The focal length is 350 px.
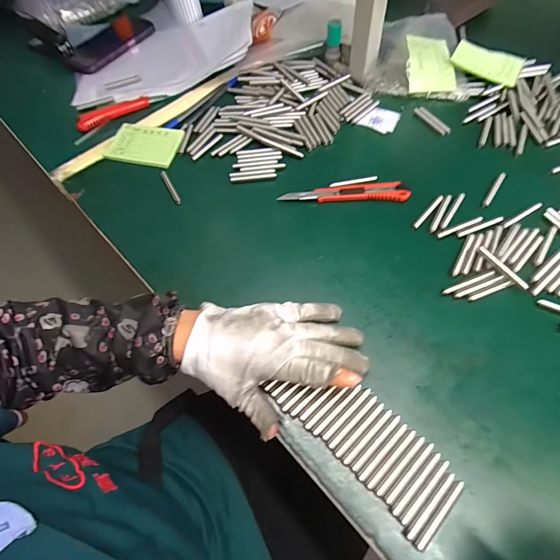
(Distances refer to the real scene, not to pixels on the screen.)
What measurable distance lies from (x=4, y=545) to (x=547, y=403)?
15.22 inches

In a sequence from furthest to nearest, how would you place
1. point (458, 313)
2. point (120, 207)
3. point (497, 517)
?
point (120, 207) → point (458, 313) → point (497, 517)

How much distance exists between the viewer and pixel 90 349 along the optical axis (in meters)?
0.300

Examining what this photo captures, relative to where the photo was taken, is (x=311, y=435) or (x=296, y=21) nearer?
(x=311, y=435)

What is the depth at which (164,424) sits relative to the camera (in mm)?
474

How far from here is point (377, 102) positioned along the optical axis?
1.704 ft

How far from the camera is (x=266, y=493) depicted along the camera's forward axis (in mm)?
475

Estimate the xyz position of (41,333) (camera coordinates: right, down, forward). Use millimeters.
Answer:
(-203, 45, 299)

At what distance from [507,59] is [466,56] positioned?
5.9 centimetres

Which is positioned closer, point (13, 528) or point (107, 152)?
point (13, 528)

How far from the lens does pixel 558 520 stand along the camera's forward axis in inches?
10.42

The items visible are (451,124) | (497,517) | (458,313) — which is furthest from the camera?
(451,124)

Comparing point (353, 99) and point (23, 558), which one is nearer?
point (23, 558)

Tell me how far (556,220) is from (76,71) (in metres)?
0.793

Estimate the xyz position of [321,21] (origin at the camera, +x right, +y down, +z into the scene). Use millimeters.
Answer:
(77, -480, 656)

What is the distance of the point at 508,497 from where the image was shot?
0.900ft

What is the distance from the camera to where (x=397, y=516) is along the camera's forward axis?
266mm

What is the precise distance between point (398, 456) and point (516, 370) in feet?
0.449

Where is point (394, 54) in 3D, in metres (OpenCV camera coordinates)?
(0.172, -0.338, 0.529)

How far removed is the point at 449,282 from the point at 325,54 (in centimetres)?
43.5

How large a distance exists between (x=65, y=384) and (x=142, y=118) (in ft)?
1.322

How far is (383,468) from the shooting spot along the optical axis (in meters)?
0.282

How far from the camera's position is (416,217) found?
0.409m
